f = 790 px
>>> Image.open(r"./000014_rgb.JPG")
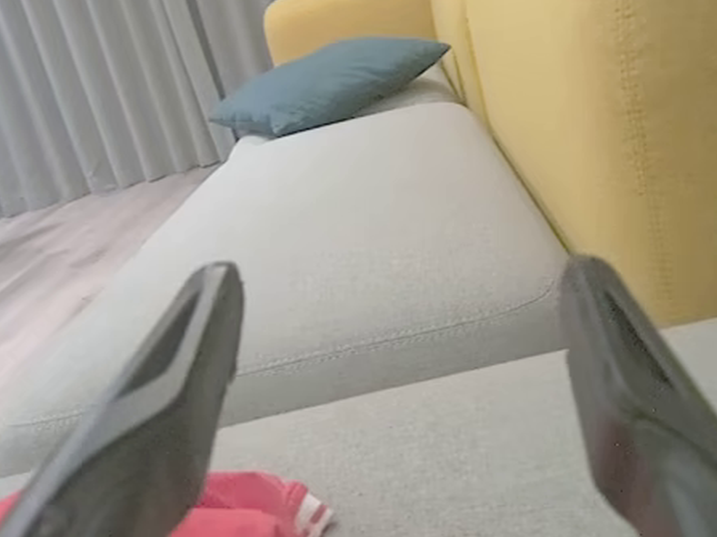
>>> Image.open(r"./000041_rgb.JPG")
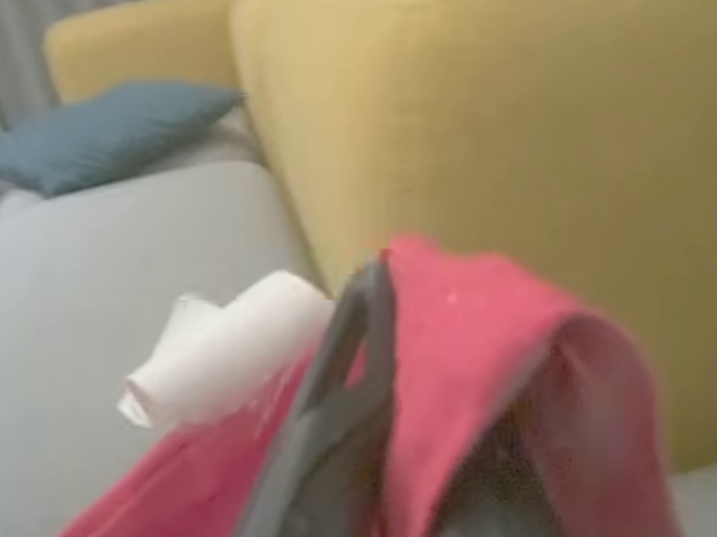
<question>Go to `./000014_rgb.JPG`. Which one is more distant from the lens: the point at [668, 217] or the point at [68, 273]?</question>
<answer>The point at [68, 273].</answer>
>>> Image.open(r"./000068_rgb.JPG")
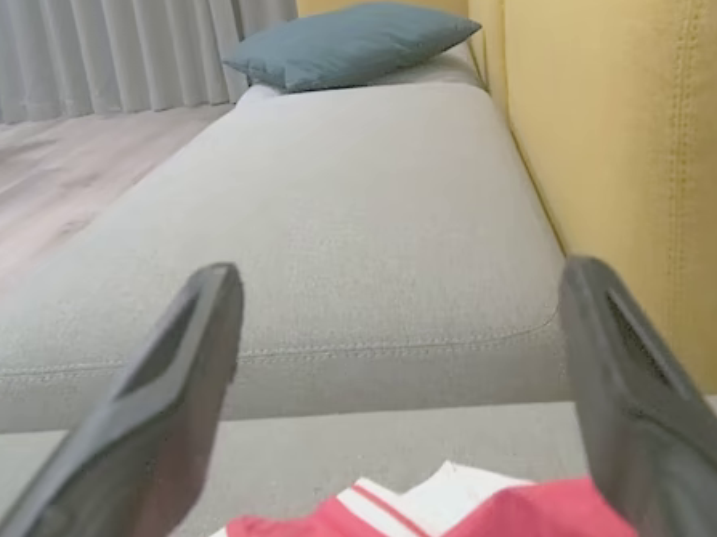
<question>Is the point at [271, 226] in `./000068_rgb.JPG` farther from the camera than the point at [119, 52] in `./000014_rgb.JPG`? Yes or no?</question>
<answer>No.</answer>
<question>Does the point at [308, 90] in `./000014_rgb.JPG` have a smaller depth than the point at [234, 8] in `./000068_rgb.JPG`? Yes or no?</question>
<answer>Yes.</answer>
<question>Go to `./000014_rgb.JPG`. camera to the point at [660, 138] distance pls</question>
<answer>0.54 meters.</answer>
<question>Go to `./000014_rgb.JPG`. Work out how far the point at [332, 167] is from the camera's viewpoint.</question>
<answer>1.20 meters.</answer>
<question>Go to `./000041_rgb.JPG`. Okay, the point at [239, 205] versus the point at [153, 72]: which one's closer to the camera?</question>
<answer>The point at [239, 205].</answer>
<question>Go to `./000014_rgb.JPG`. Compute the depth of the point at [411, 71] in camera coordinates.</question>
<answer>1.79 meters.</answer>
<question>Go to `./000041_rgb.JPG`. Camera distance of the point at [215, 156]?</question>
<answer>1.68 meters.</answer>
